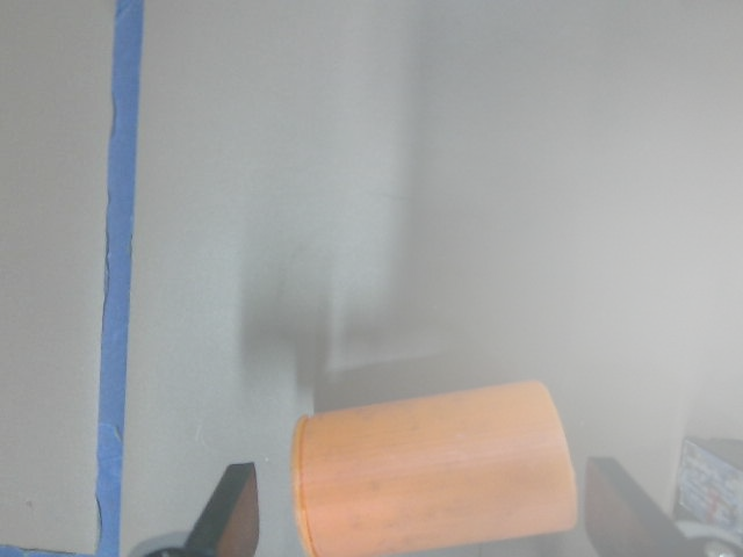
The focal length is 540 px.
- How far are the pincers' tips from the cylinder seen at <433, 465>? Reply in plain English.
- The Euclidean distance from the gripper fingertips to the cylinder seen at <433, 465> is 6 millimeters.
